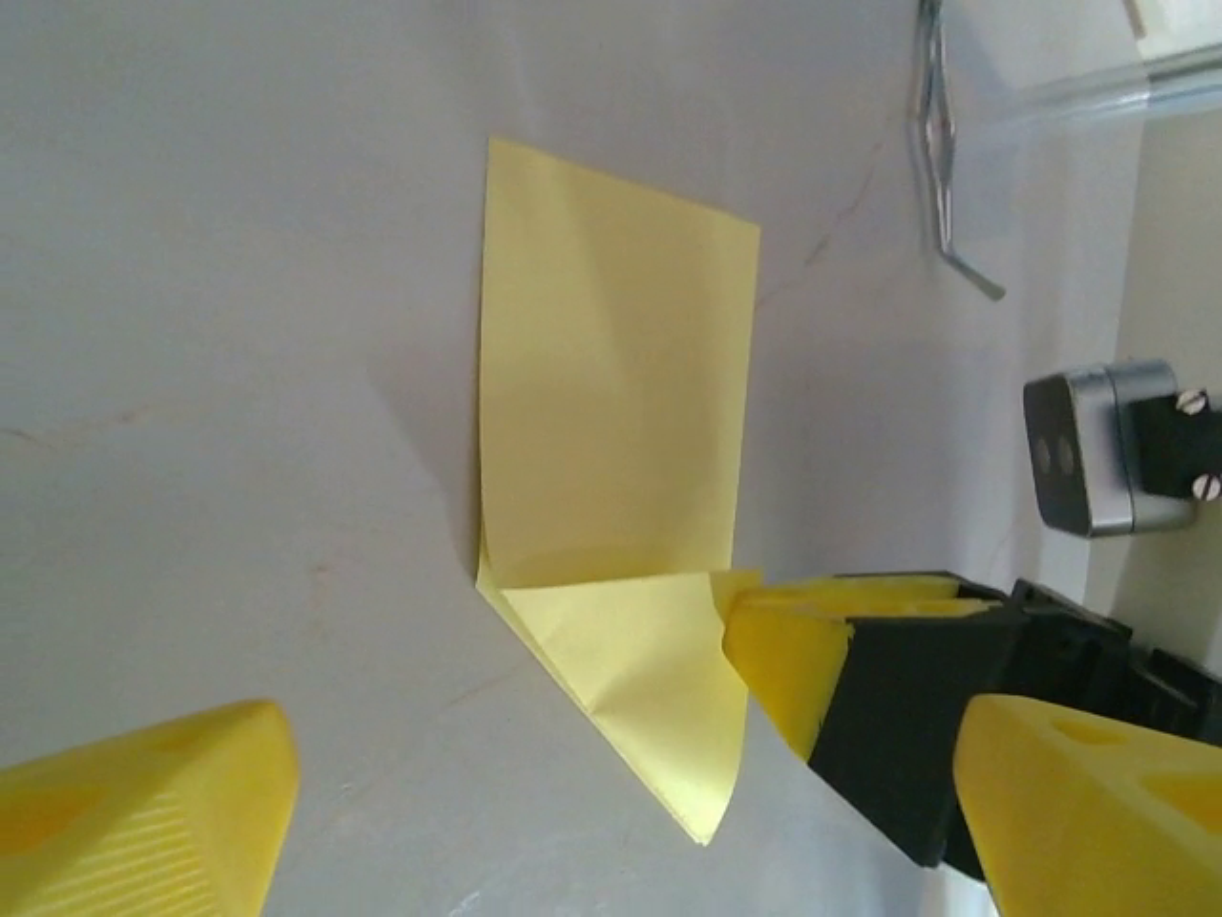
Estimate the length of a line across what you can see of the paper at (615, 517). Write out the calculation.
Actual span ≈ 15.0 cm
Edges: (613, 744), (620, 181)
Span in the image = √((620 - 613)² + (744 - 181)²) = 563 px
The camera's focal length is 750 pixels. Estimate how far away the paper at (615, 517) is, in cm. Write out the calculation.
Depth = focal length · actual span / span in the image = 750 · 15.0 / 563 = 20.0 cm
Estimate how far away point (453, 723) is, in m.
0.168
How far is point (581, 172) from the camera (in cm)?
18.1
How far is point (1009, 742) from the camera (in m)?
0.082
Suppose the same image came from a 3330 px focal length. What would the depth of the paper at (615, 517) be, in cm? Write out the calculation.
Depth = focal length · actual span / span in the image = 3330 · 15.0 / 563 = 88.7 cm
